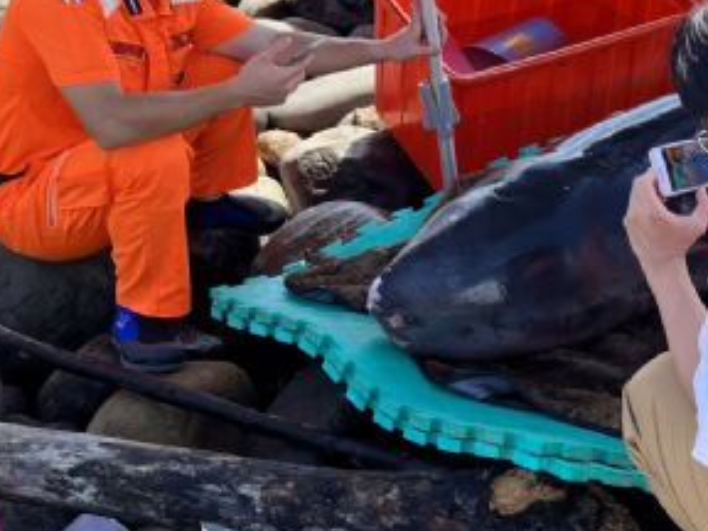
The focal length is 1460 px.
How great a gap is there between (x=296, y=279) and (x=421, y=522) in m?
0.96

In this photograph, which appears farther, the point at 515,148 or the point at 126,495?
the point at 515,148

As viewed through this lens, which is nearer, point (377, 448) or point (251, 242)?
point (377, 448)

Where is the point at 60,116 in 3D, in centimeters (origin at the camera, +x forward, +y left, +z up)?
(425, 83, 43)

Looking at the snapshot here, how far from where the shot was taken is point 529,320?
11.4 feet

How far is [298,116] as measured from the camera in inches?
223

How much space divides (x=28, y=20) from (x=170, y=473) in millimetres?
1355

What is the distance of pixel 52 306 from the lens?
4.44 m

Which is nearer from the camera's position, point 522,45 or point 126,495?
point 126,495

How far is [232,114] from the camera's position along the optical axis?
4.47 metres

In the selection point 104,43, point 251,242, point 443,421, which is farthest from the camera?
point 251,242

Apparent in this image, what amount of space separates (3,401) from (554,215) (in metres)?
1.59

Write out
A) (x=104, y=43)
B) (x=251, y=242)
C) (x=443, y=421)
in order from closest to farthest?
(x=443, y=421), (x=104, y=43), (x=251, y=242)

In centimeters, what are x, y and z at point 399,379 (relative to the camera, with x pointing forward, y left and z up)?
(351, -11, -27)

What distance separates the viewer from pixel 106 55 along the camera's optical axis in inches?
153

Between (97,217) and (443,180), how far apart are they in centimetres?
97

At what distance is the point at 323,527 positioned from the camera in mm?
3286

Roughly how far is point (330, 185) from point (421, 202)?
1.02ft

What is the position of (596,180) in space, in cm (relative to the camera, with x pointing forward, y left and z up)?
(360, -60, 21)

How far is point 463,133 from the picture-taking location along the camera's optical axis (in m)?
4.42

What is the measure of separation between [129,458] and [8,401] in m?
0.78

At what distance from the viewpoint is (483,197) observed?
3.64 meters

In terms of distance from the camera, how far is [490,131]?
4.46 m
